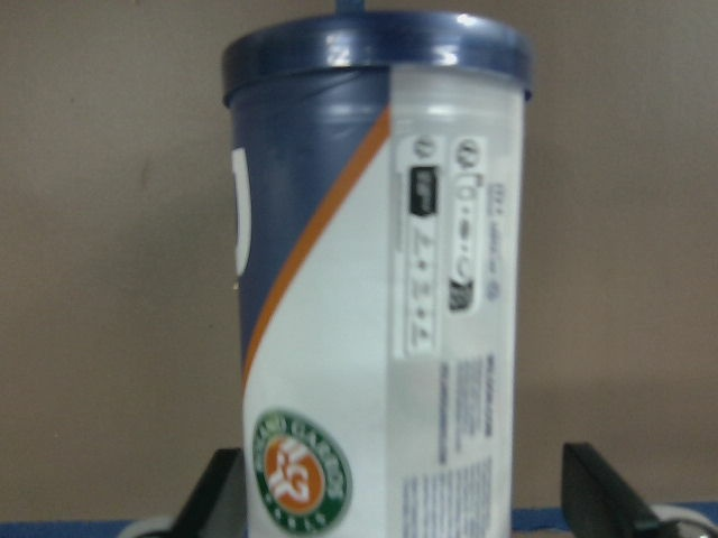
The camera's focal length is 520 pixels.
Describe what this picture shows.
A white and navy cylindrical container with an orange stripe, a navy lid and a round Roland Garros logo is seen close up against a plain brownish surface, with dark gripper fingers at the bottom edge.
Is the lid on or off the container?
The lid is on the container.
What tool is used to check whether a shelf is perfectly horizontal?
A spirit level
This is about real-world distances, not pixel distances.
How far off is the point at [203, 166] from the point at [663, 328]? Reply in plain English.
The actual distance between the point at [663, 328] and the point at [203, 166] is close to 17cm.
